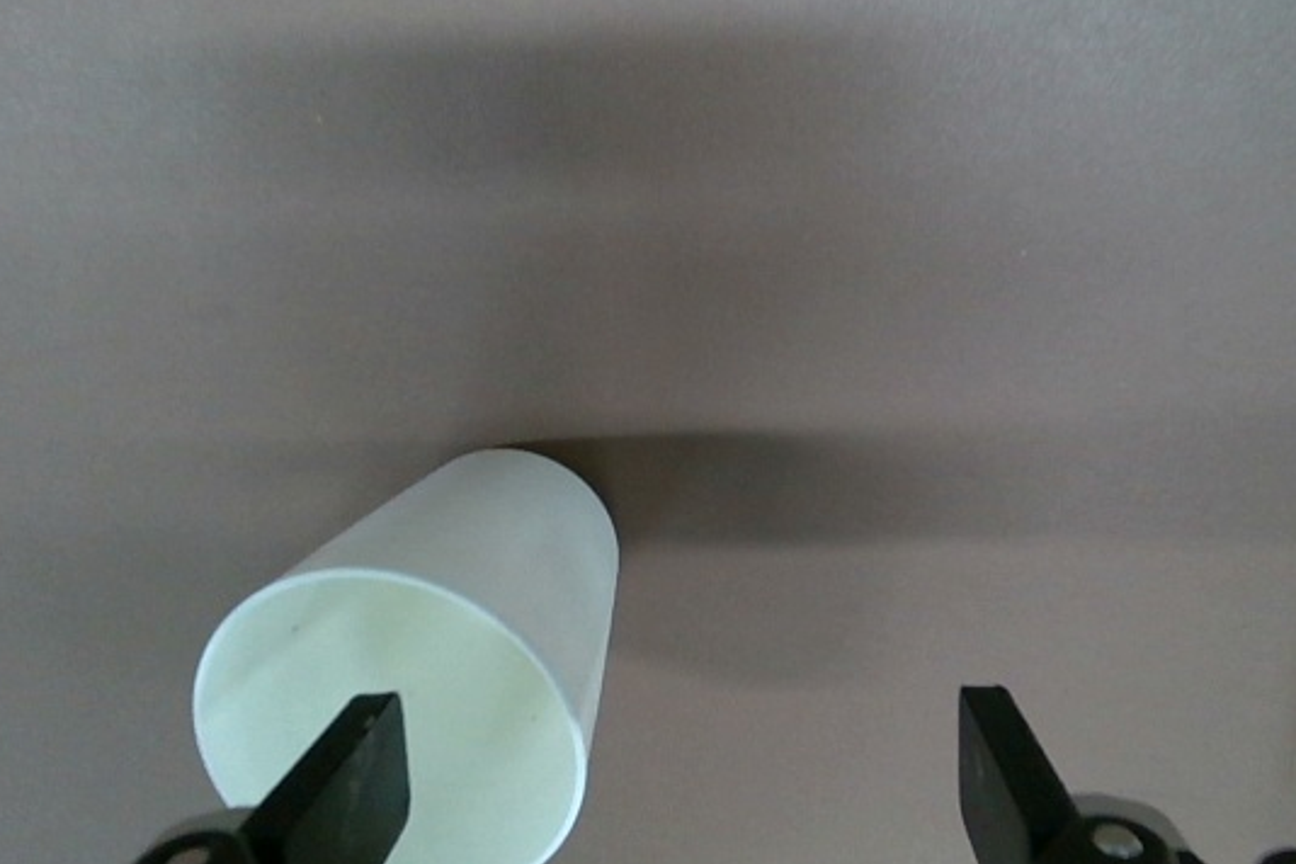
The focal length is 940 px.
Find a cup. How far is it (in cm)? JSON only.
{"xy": [464, 600], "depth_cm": 16.4}
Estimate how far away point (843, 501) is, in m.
0.240
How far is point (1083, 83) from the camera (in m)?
0.205
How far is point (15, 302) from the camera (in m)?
0.241
